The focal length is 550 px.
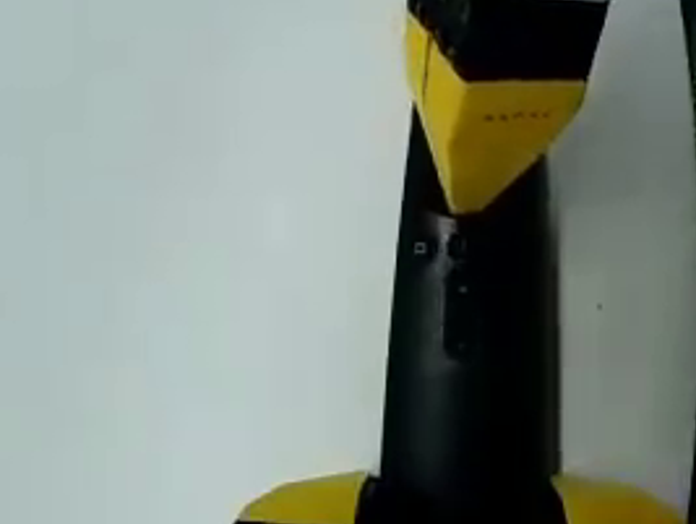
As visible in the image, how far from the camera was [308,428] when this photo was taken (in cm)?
14.2

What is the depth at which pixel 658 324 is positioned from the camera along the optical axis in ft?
0.43

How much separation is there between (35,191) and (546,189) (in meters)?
0.19

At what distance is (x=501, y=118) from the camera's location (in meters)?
0.10

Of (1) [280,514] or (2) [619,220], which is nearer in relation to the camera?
(1) [280,514]

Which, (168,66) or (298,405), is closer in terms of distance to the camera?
(298,405)

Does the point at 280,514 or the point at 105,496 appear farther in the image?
the point at 105,496

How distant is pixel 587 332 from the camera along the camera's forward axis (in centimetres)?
13.5

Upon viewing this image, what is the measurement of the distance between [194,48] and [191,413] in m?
0.14

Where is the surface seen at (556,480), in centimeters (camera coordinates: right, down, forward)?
(4.4, 5.0, 11.0)

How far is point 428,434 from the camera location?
12.6 cm

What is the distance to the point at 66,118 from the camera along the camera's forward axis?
8.43 inches

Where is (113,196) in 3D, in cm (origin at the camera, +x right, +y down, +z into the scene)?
(-8.7, -2.1, 18.9)

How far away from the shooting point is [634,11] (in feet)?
0.58

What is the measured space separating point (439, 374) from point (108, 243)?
0.398ft

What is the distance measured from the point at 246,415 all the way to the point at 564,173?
0.382ft

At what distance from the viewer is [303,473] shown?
5.41 inches
